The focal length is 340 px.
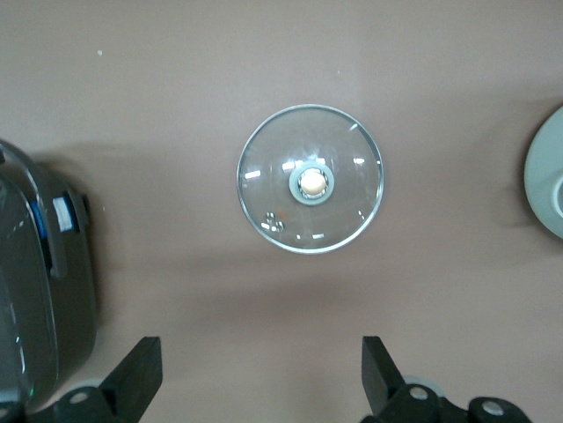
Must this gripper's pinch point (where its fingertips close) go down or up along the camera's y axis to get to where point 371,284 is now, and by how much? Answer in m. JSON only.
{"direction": "down", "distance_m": 0.056}

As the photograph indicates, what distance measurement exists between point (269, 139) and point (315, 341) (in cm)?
35.5

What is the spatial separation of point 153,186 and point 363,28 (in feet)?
1.379

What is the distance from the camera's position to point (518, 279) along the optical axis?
1.929 feet

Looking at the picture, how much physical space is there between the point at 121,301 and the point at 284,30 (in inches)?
20.59

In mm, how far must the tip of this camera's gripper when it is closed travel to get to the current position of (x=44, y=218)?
395

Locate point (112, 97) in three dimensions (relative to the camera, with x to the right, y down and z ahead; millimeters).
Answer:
(-275, -188, 540)

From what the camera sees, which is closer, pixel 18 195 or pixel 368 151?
pixel 18 195

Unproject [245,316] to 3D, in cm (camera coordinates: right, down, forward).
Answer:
(-6.6, 17.6, 59.0)

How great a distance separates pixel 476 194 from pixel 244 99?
415 millimetres

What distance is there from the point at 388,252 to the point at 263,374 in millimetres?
307

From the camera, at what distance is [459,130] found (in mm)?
554

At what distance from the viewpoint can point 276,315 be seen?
0.591 metres

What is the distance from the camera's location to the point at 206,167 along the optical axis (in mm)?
557

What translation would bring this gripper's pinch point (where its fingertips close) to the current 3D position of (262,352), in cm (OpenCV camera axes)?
(-2.8, 18.0, 43.5)

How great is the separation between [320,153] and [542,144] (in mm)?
335

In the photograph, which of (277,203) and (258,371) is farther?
(258,371)

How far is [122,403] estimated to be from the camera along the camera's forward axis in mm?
115

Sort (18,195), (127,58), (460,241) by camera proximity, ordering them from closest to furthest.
(18,195), (127,58), (460,241)

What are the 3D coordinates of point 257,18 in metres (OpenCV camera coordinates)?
(-0.042, -0.306, 0.528)

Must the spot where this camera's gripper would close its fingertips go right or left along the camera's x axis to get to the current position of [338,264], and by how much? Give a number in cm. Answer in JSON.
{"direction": "right", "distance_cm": 10.2}

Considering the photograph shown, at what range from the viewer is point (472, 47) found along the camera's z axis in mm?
537

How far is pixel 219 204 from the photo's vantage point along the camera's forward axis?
0.565 m

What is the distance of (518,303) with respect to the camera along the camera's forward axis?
59.3 cm

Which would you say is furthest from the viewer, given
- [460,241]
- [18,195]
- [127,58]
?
[460,241]

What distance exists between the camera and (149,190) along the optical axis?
0.561 meters
